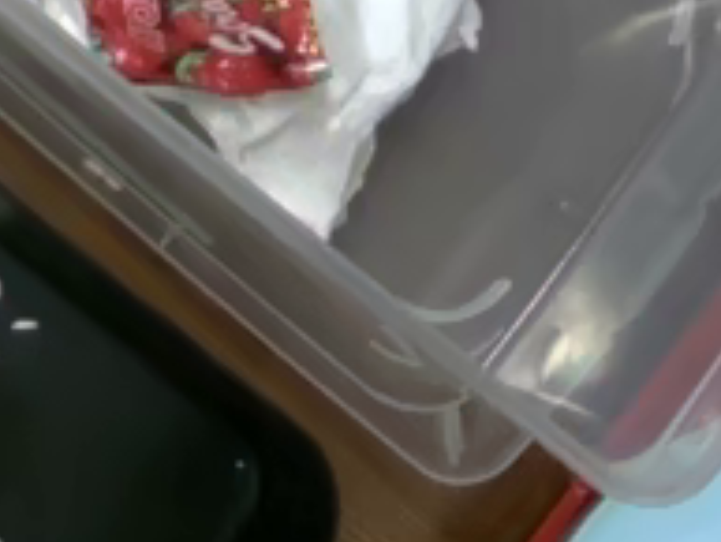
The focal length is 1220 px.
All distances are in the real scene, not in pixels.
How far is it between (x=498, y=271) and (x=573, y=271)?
0.024m

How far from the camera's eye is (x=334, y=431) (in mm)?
351

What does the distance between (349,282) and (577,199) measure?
138mm

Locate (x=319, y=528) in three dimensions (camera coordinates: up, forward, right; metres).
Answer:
(-0.067, 0.321, -0.012)

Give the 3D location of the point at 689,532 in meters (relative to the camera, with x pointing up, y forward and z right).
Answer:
(-0.078, 0.385, 0.098)

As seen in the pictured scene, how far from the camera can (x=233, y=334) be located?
0.338 m

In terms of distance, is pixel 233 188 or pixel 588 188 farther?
pixel 588 188

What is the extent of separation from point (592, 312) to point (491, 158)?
0.055m

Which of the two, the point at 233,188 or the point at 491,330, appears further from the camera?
the point at 491,330

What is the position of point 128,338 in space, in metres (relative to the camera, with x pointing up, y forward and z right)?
(-0.018, 0.325, -0.063)

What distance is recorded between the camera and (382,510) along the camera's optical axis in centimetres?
35.6

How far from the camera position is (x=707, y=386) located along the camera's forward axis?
11.08 inches

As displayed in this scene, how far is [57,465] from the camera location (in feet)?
1.055

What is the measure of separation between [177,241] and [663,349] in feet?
0.430

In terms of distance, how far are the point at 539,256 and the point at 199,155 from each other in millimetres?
154

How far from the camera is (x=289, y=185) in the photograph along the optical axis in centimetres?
30.6

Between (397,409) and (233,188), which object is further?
(397,409)

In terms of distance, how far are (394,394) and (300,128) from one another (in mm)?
91

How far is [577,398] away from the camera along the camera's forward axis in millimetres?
357

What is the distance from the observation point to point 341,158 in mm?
313

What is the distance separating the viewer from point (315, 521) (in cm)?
32.3
